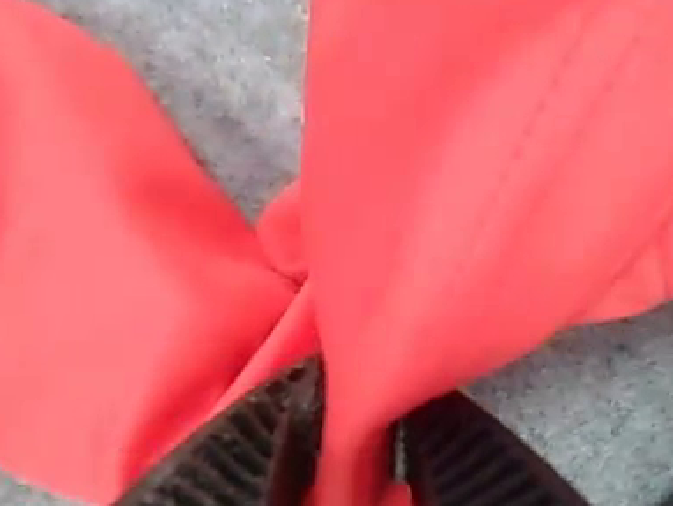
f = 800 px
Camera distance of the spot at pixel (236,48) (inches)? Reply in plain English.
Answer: The depth of the spot at pixel (236,48) is 6.3 inches.
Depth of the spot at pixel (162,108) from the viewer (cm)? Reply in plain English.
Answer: The camera sees the spot at pixel (162,108) at a depth of 16.3 centimetres.
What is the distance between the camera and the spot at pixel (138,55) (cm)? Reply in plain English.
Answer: From the viewpoint of this photo, the spot at pixel (138,55) is 16.0 centimetres away.
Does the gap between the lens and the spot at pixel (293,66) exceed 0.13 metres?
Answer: Yes
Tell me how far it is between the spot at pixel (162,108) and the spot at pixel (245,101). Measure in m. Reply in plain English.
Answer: The distance separating the spot at pixel (162,108) and the spot at pixel (245,101) is roughly 0.016 metres.
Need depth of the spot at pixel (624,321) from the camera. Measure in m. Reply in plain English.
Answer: From the viewpoint of this photo, the spot at pixel (624,321) is 0.174 metres away.
